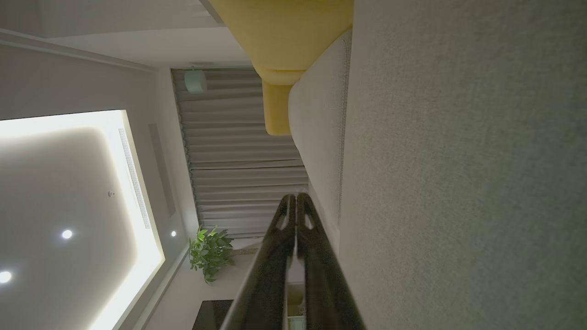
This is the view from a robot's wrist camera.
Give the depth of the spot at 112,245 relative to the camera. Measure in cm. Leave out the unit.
246.6
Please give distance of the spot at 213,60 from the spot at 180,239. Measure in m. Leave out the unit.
2.934
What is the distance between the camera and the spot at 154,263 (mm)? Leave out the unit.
3189
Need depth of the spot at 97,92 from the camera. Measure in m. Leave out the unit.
2.353
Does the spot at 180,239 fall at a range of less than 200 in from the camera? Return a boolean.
True
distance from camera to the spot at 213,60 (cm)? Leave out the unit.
279.2
